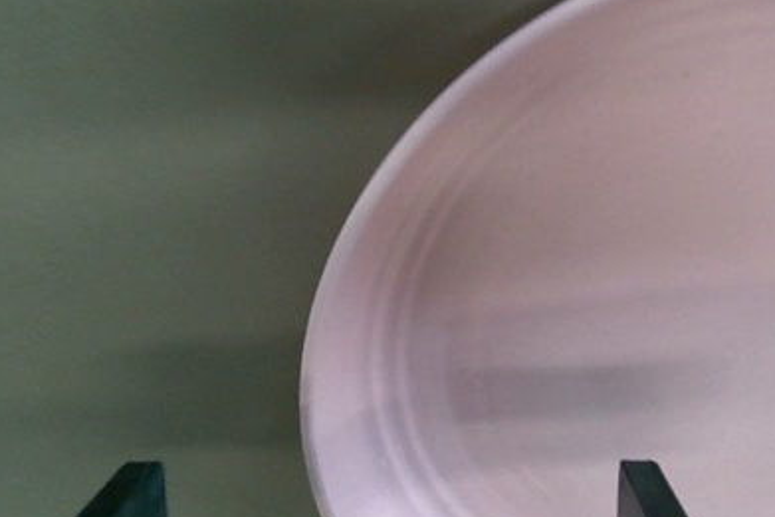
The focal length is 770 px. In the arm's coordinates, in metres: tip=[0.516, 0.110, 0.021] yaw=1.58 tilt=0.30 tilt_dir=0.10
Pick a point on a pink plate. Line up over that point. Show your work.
Pink plate: pixel (728, 228)
Going straight down, the gripper lands at: (395, 428)
Offset right in the image ≈ 0.076 m
Offset up in the image ≈ 0.044 m
Image right, in the arm's axes = (cos(yaw), sin(yaw)) = (cos(1.58), sin(1.58)) = (-0.009, 1.000)
Image up, in the arm's axes = (-sin(yaw), cos(yaw)) = (-1.000, -0.009)
Move = offset right * image right + offset up * image up = 0.076 * (-0.009, 1.000) + 0.044 * (-1.000, -0.009) = (-0.045, 0.076) m
Goal = tip + move = (0.516, 0.110) + (-0.045, 0.076) = (0.471, 0.186) m
Distance to move = sqrt((-0.045)^2 + 0.076^2) = 0.088 m
Lined up before moving (within 0.02 m)? 0.088 >= 0.02, so no
